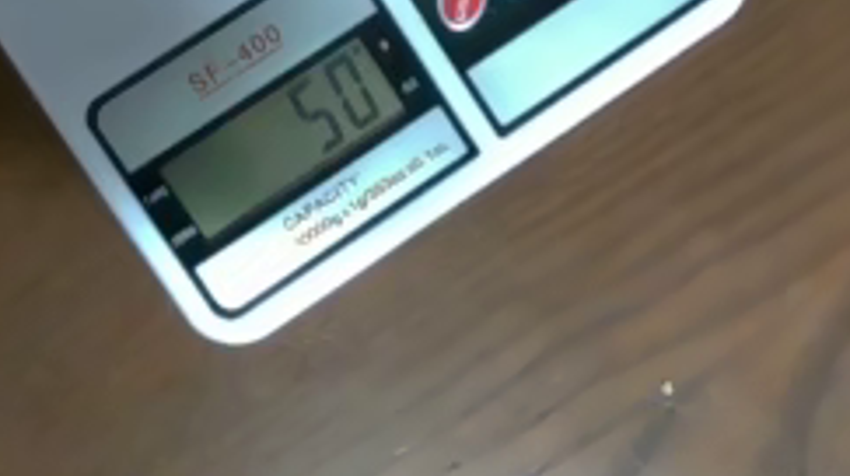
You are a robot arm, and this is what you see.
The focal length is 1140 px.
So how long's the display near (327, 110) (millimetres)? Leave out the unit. 52
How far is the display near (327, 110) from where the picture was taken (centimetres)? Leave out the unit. 24.8
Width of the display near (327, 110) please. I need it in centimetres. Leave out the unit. 1.9
